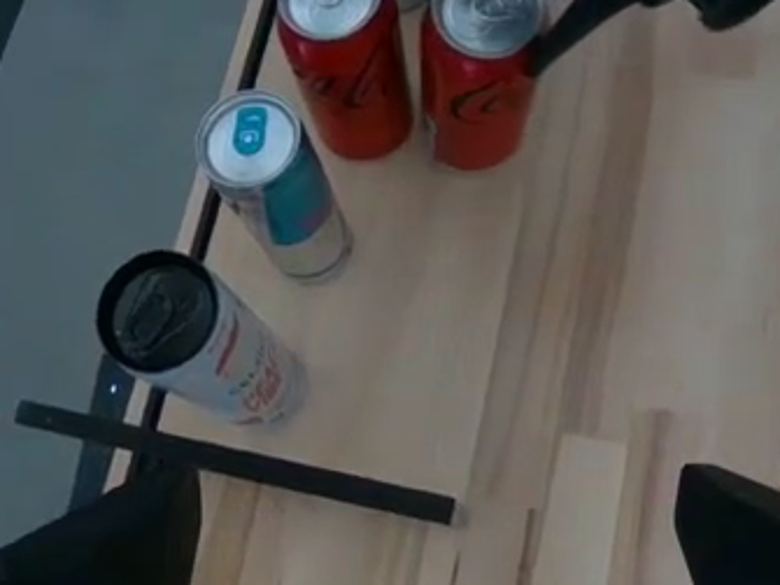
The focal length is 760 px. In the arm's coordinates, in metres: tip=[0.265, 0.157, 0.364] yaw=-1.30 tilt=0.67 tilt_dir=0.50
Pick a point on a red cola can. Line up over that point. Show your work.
Red cola can: at (336, 3)
Going straight down, the gripper lands at: (519, 581)
Error right in the picture ≈ -0.073 m
Error up in the picture ≈ 0.278 m
Picture right, in the arm's axes = (cos(yaw), sin(yaw)) = (cos(-1.30), sin(-1.30)) = (0.267, -0.964)
Picture up, in the arm's axes = (-sin(yaw), cos(yaw)) = (0.964, 0.267)
Move = error right · picture right + error up · picture up = -0.073 · (0.267, -0.964) + 0.278 · (0.964, 0.267) = (0.249, 0.145) m
Goal = tip + move = (0.265, 0.157) + (0.249, 0.145) = (0.514, 0.302) m
Length of the move = √(0.249² + 0.145²) = 0.288 m
Lined up before the move (within 0.02 m)? 0.288 ≥ 0.02, so no
